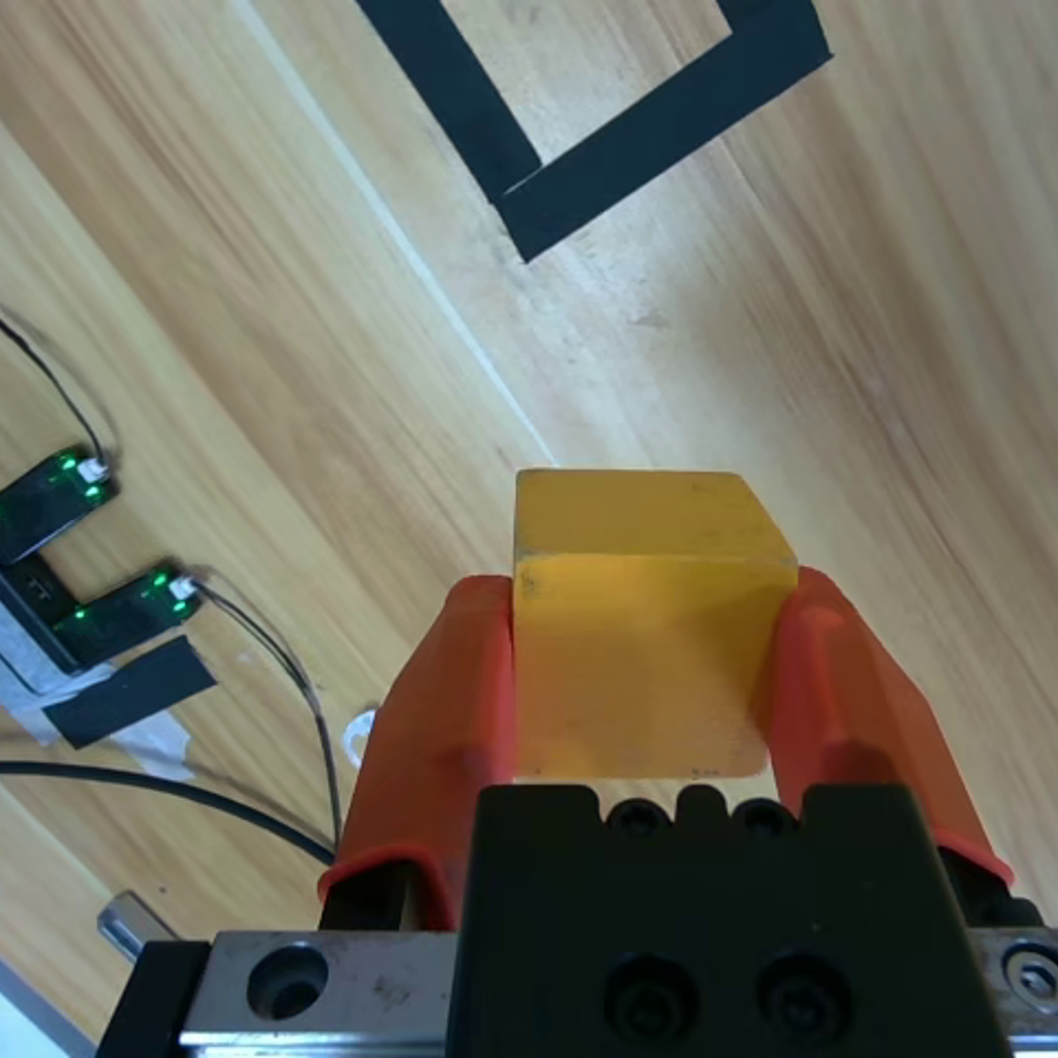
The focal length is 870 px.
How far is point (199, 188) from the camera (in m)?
0.269
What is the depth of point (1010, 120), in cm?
22.9
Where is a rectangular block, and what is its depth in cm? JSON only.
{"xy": [655, 574], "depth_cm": 12.5}
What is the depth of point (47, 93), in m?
0.264
